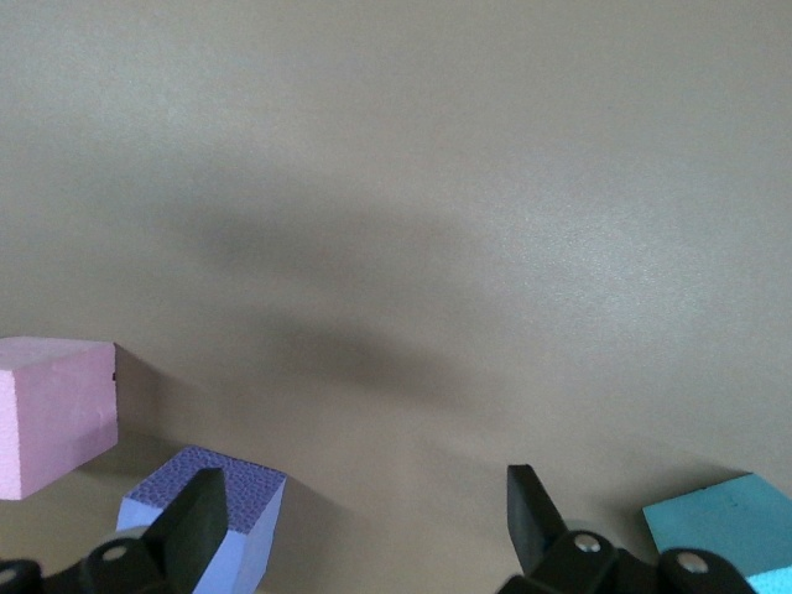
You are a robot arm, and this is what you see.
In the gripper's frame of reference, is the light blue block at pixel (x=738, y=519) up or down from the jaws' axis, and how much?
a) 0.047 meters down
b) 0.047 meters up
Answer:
a
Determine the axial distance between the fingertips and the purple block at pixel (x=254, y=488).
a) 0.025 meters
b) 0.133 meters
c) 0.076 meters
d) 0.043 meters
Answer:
c
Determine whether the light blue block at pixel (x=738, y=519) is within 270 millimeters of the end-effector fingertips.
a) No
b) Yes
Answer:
b
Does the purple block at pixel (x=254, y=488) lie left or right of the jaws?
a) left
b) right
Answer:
a
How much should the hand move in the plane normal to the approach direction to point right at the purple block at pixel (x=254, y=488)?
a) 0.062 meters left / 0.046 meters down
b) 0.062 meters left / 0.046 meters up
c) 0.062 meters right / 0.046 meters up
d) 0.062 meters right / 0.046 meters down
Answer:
a
